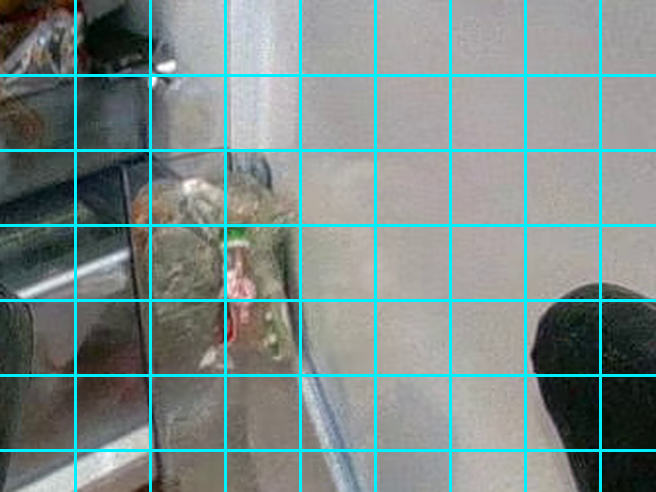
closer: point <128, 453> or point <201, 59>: point <201, 59>
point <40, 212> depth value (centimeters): 72.2
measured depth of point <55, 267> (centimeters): 66.9
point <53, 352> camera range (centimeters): 70.1
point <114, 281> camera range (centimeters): 68.4
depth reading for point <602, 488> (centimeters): 9.1
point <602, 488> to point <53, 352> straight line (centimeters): 67.5
